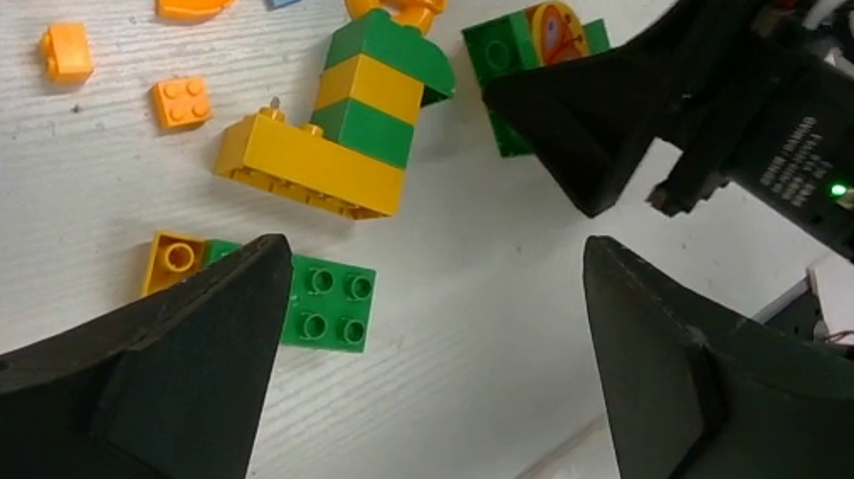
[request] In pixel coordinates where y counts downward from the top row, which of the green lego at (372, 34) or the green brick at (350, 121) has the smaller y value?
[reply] the green lego
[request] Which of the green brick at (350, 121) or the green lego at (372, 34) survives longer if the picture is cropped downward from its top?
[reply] the green brick
